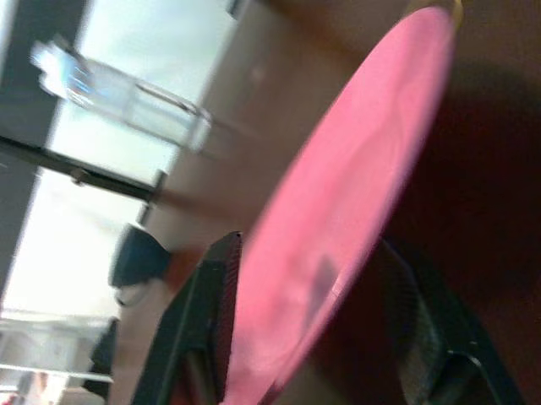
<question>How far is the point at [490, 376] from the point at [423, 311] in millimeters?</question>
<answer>~16 millimeters</answer>
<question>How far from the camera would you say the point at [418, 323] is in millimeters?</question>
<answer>~75 millimeters</answer>
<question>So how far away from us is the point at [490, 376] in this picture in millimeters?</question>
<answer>~62 millimeters</answer>
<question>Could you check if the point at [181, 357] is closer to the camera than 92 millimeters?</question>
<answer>yes</answer>
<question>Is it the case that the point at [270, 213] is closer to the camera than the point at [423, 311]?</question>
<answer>no</answer>
